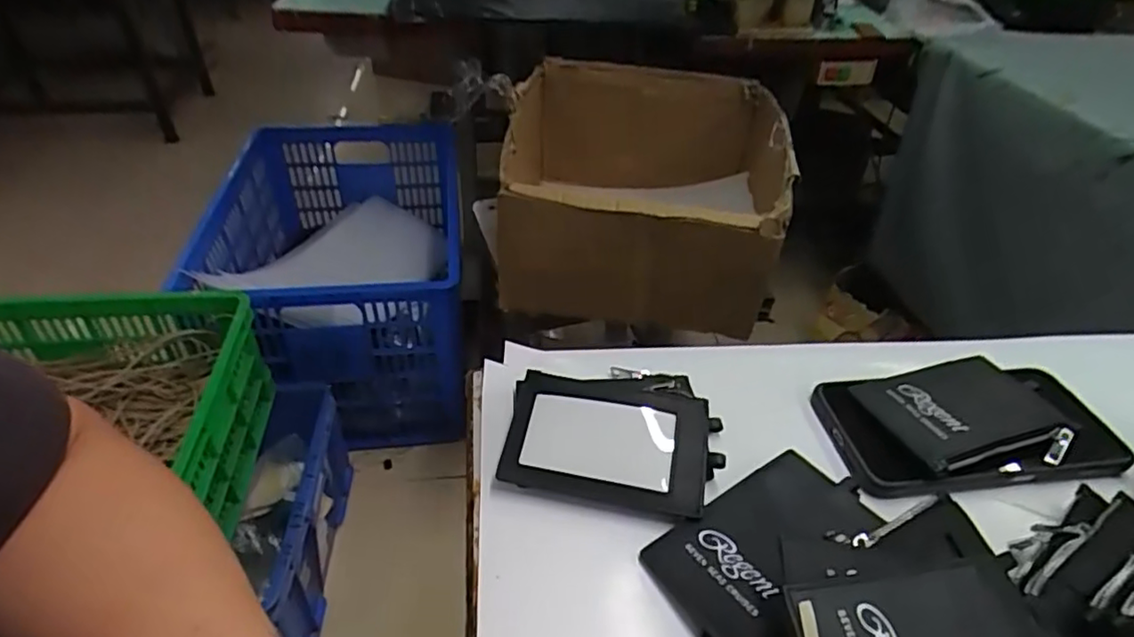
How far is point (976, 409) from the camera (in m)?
0.371
